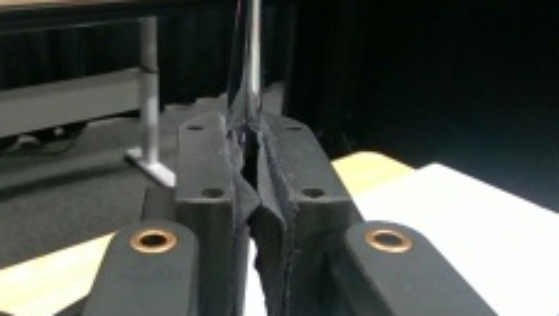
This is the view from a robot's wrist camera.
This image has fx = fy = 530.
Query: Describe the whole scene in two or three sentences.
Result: A dark gripper with padded jaws is in the foreground, with a shiny, slender metal object standing upright at its far end. Below it are a light wooden surface and something flat and white. Behind are a grey floor, a table leg and dark curtain-like fabric.
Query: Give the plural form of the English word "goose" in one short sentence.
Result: The plural of "goose" is "geese".
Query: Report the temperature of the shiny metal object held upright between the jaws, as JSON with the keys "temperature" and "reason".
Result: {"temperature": null, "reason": "The photo can't show how warm or cold the object is."}
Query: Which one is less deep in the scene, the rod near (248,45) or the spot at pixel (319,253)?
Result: The spot at pixel (319,253).
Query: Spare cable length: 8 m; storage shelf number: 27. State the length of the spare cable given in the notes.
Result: The spare cable is 8 m long.
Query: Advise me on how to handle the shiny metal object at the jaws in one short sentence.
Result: Grip it firmly but gently between the soft pads, since its smooth surface could slip.
